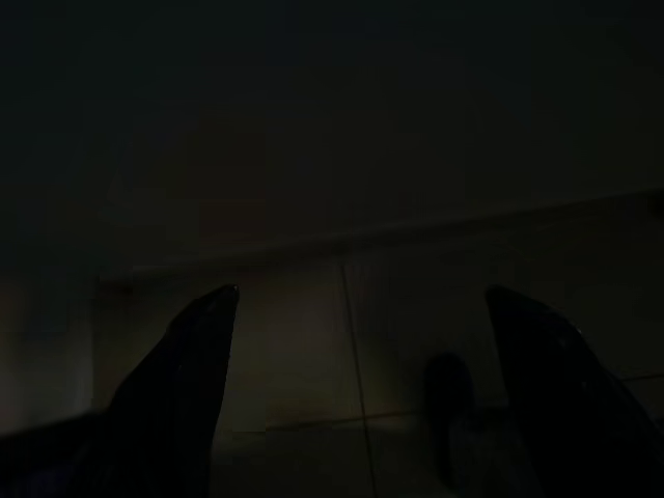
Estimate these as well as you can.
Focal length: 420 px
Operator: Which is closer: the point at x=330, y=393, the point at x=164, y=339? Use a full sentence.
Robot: Between the point at x=330, y=393 and the point at x=164, y=339, the one closer to the camera is the point at x=164, y=339.
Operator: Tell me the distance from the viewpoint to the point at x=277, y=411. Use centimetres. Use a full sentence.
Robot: The distance from the camera to the point at x=277, y=411 is 63.7 cm.
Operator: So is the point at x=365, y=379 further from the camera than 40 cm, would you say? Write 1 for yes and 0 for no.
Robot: 1
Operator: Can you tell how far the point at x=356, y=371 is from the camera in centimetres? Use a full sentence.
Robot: Relative to the camera, the point at x=356, y=371 sits at a depth of 63.8 cm.
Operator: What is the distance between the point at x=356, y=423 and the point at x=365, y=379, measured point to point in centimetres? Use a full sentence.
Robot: The estimated distance from the point at x=365, y=379 to the point at x=356, y=423 is 6.8 cm.
